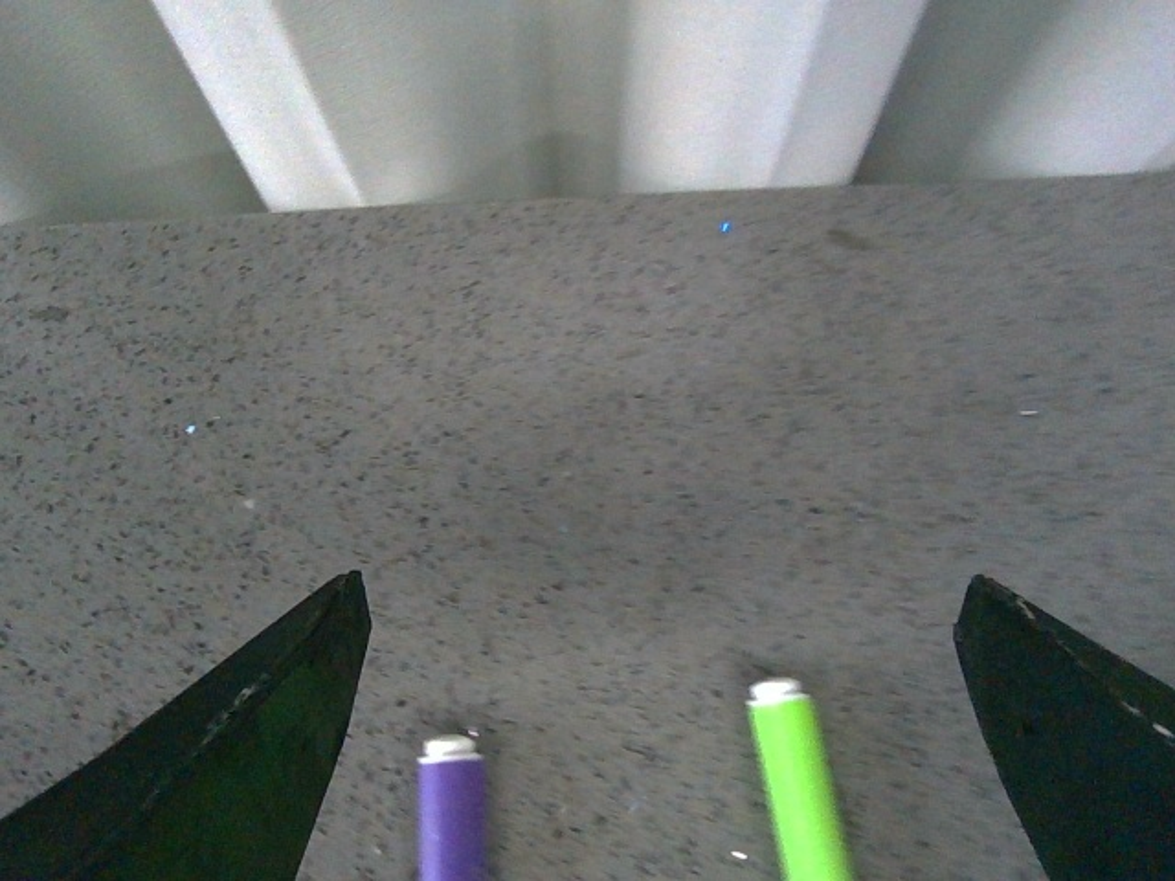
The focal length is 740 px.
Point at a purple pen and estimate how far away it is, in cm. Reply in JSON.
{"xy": [454, 815], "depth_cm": 18.1}
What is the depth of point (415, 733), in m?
0.20
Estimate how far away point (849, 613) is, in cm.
21.3
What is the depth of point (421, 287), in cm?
26.5
